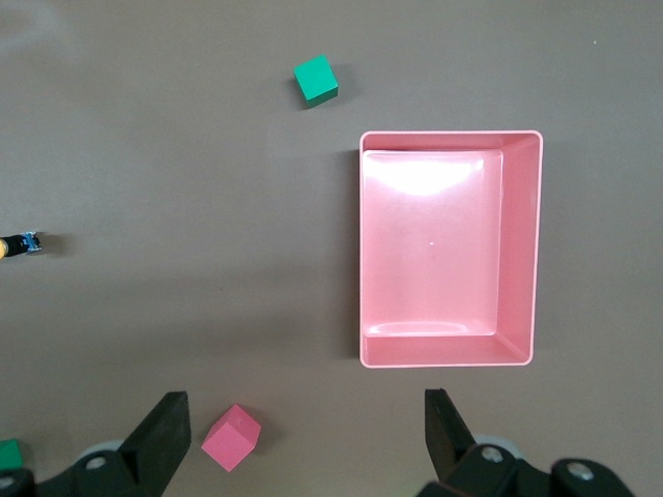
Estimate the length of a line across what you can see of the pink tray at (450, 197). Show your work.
Actual size ≈ 25.3 cm
Opposite edges: (361, 249), (536, 249)
Apparent size = 536 - 361 = 175 px
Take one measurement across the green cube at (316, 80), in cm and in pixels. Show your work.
Actual size ≈ 4.9 cm
Opposite edges: (301, 88), (333, 73)
Apparent size = √((333 - 301)² + (88 - 73)²) = 35 px
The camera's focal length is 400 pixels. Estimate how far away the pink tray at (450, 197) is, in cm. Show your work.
Depth = focal length · actual size / apparent size = 400 · 25.3 / 175 = 57.8 cm
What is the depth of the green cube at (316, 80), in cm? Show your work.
Depth = focal length · actual size / apparent size = 400 · 4.9 / 35 = 56.0 cm
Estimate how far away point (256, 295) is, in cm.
65.1
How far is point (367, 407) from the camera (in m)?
0.67
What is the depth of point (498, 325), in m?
0.65
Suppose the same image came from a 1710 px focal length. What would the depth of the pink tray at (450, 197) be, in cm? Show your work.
Depth = focal length · actual size / apparent size = 1710 · 25.3 / 175 = 247.2 cm
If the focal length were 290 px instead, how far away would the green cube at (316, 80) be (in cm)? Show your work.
Depth = focal length · actual size / apparent size = 290 · 4.9 / 35 = 40.6 cm
